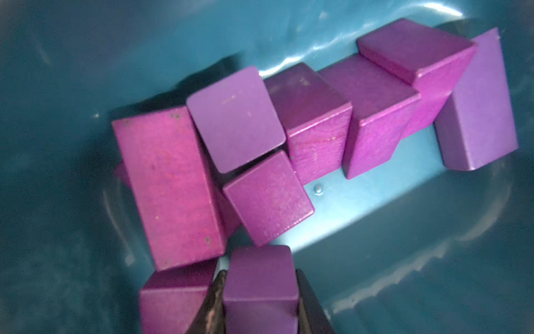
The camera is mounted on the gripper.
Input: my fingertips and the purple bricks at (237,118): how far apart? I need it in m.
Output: 0.074 m
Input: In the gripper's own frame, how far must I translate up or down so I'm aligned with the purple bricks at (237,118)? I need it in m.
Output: 0.073 m up
